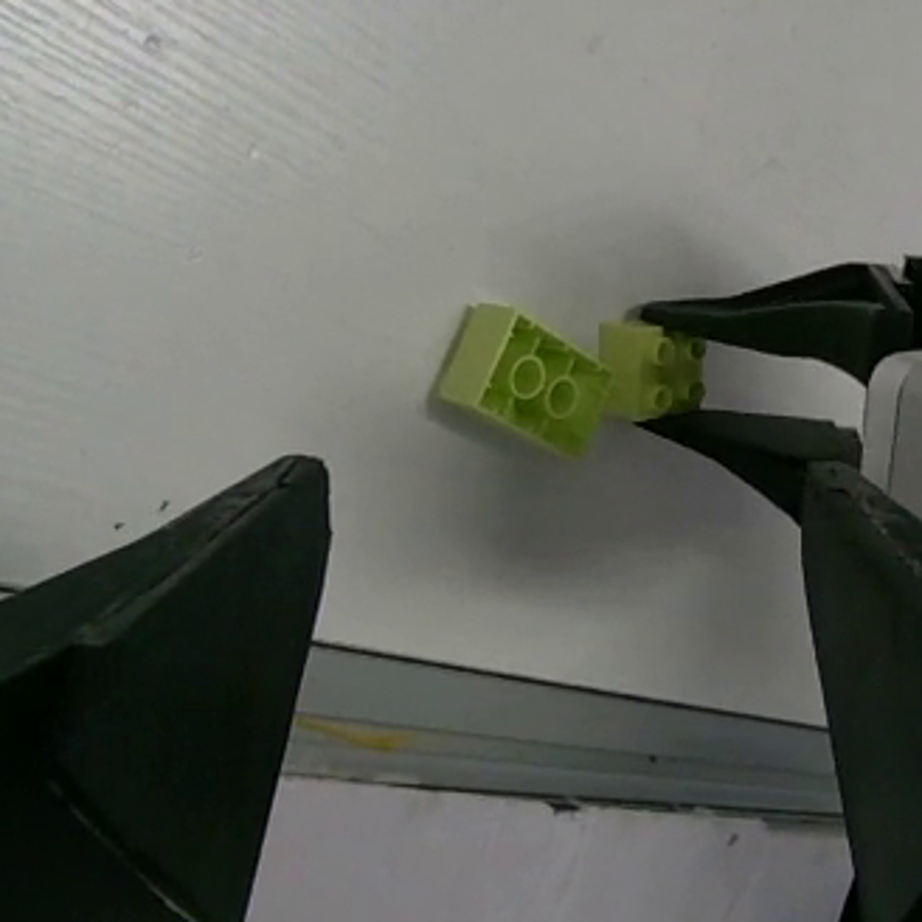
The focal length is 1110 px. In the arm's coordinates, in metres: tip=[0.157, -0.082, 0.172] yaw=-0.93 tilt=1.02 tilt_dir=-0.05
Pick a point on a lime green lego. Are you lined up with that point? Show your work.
Lime green lego: pixel (524, 378)
Spot straight below the gripper: (93, 347)
Error right in the image ~ 0.118 m
Error up in the image ~ -0.021 m
Image right, in the arm's axes = (cos(yaw), sin(yaw)) = (cos(-0.93), sin(-0.93)) = (0.598, -0.802)
Image up, in the arm's axes = (-sin(yaw), cos(yaw)) = (0.802, 0.598)
Move = error right * image right + error up * image up = 0.118 * (0.598, -0.802) + (-0.021) * (0.802, 0.598) = (0.054, -0.107) m
Goal = tip + move = (0.157, -0.082) + (0.054, -0.107) = (0.211, -0.189) m
Distance to move = sqrt(0.054**2 + (-0.107)**2) = 0.120 m
Lined up (within 0.02 m)? 0.120 >= 0.02, so no
